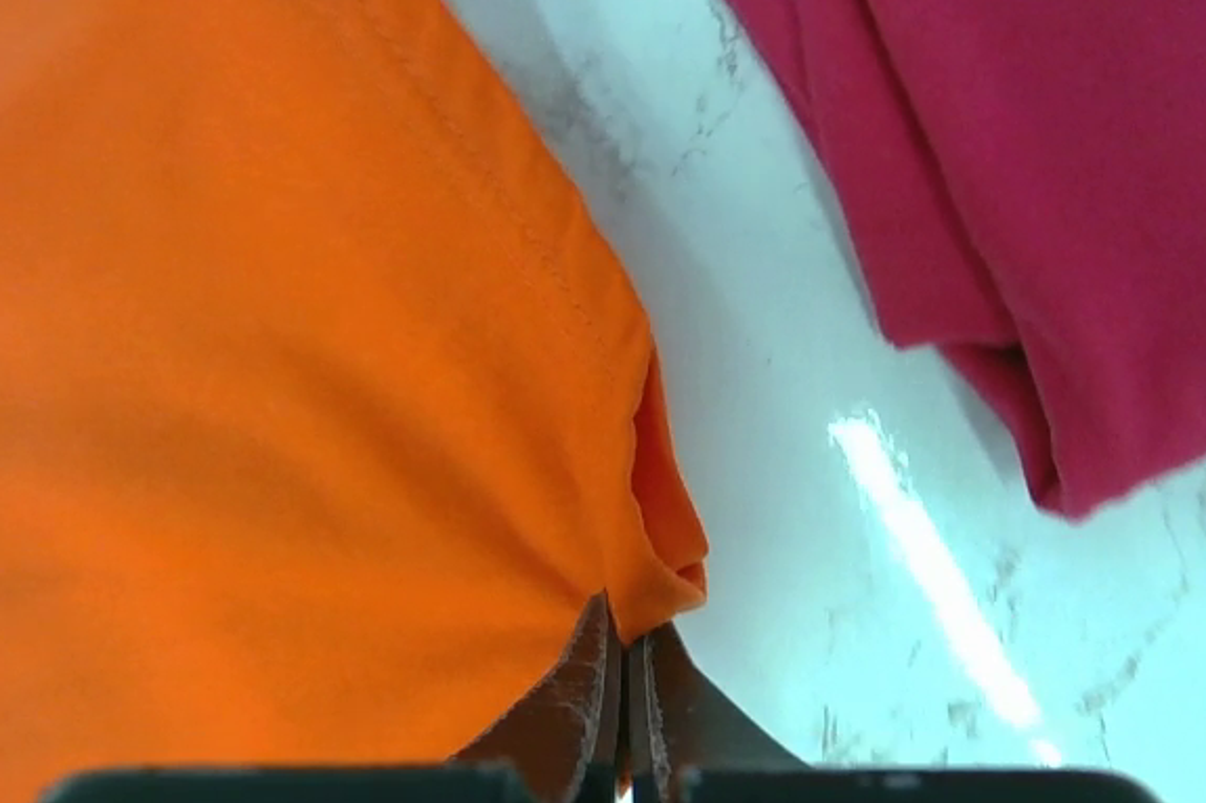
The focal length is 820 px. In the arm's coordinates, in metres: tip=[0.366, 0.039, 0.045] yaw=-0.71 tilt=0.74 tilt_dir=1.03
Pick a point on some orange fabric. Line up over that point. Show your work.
Orange fabric: pixel (321, 439)
Where the gripper would land: (638, 598)
Offset right in the image ≈ -0.066 m
Offset up in the image ≈ 0.032 m
Image right, in the arm's axes = (cos(yaw), sin(yaw)) = (cos(-0.71), sin(-0.71)) = (0.758, -0.652)
Image up, in the arm's axes = (-sin(yaw), cos(yaw)) = (0.652, 0.758)
Move = offset right × image right + offset up × image up = -0.066 × (0.758, -0.652) + 0.032 × (0.652, 0.758) = (-0.029, 0.067) m
Target = tip + move = (0.366, 0.039) + (-0.029, 0.067) = (0.337, 0.106) m
Distance to move = √((-0.029)² + 0.067²) = 0.073 m
Lined up already (within 0.02 m)? 0.073 ≥ 0.02, so no
